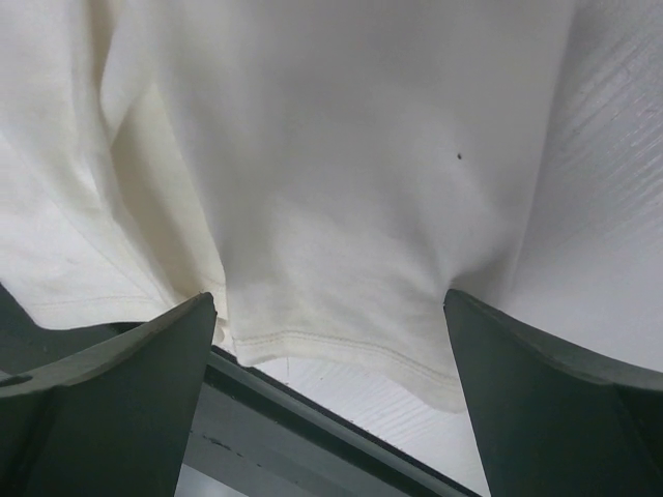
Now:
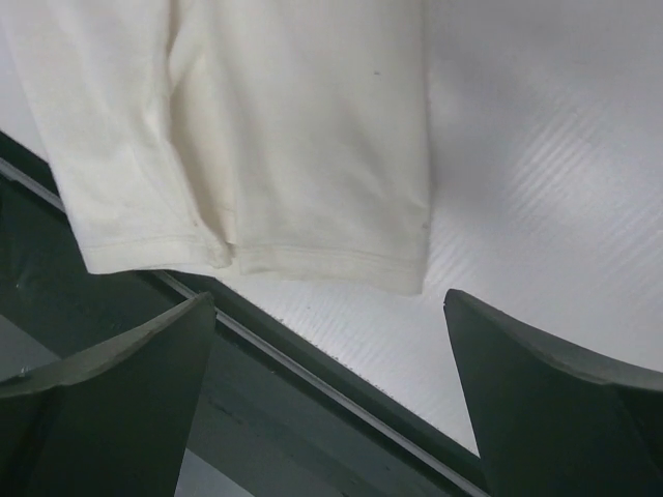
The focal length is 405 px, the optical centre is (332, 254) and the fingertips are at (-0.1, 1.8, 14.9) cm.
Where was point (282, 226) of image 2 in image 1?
[291, 311]
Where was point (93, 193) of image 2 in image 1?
[17, 248]
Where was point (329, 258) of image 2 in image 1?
[354, 350]
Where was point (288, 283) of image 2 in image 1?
[296, 359]
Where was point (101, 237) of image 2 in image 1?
[44, 295]
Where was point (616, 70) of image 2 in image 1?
out of view
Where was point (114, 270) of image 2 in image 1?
[71, 326]
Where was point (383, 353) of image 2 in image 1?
[407, 425]
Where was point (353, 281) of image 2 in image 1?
[383, 374]
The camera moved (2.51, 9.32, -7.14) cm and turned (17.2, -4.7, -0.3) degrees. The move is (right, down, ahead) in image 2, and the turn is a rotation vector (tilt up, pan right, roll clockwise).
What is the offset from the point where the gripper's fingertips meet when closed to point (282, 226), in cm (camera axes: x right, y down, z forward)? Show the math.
In image 1: (291, 311)
Lens distortion: small
Without the rotation = (291, 311) rotated by (-17.2, 4.7, 0.3) degrees = (322, 444)
Shift in y = 444 − 226 = 218 px
Pixels from centre = 444 − 254 = 190 px
Depth = (focal length × move down − pixels from centre × move ahead) / shift = (405 × 9.32 − 190 × (-7.14)) / 218 = (3774.6 − (-1356.6)) / 218 = 5131.2 / 218 = 23.5 cm
Right of the camera = (x − centre x) × depth / focal length = (282 − 332) × 23.5 / 405 = -2.9 cm
Down from the camera = (y − centre y) × depth / focal length = (226 − 254) × 23.5 / 405 = -1.6 cm
From the fingertips = (right, down, depth) − fingertips = (-2.9, -1.6, 23.5) − (-0.1, 1.8, 14.9) = (-2.8, -3.4, 8.6) cm
Would the fingertips close on that exact spot? no
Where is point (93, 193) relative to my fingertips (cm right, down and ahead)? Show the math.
In image 1: (17, 248)
Lens distortion: small
Without the rotation = (17, 248) rotated by (-17.2, 4.7, 0.3) degrees = (56, 368)
Shift in y = 368 − 193 = 175 px
Pixels from centre = 368 − 254 = 114 px
Depth = (focal length × move down − pixels from centre × move ahead) / shift = (405 × 9.32 − 114 × (-7.14)) / 175 = (3774.6 − (-813.96)) / 175 = 4588.56 / 175 = 26.2 cm
Right of the camera = (x − centre x) × depth / focal length = (93 − 332) × 26.2 / 405 = -15.5 cm
Down from the camera = (y − centre y) × depth / focal length = (193 − 254) × 26.2 / 405 = -3.9 cm
From the fingertips = (right, down, depth) − fingertips = (-15.5, -3.9, 26.2) − (-0.1, 1.8, 14.9) = (-15.4, -5.7, 11.3) cm
Would the fingertips close on that exact spot? no
